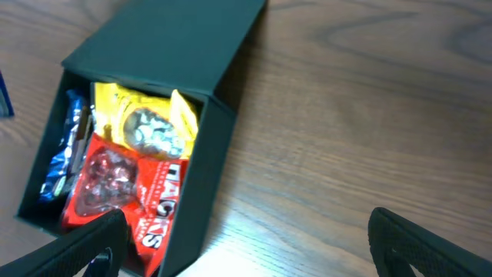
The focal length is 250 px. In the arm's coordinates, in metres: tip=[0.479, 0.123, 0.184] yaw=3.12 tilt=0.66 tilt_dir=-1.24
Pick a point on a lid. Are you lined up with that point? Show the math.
Lid: pixel (166, 45)
Spot straight below the gripper: (290, 199)
Offset right in the image ≈ -0.132 m
Offset up in the image ≈ 0.175 m
Image right, in the arm's axes = (cos(yaw), sin(yaw)) = (cos(3.12), sin(3.12)) = (-1.000, 0.022)
Image up, in the arm's axes = (-sin(yaw), cos(yaw)) = (-0.022, -1.000)
Move = offset right × image right + offset up × image up = -0.132 × (-1.000, 0.022) + 0.175 × (-0.022, -1.000) = (0.128, -0.178) m
New position = tip + move = (0.479, 0.123) + (0.128, -0.178) = (0.607, -0.055) m
Distance to move = √(0.128² + (-0.178)²) = 0.219 m
Lined up (within 0.02 m)? 0.219 ≥ 0.02, so no
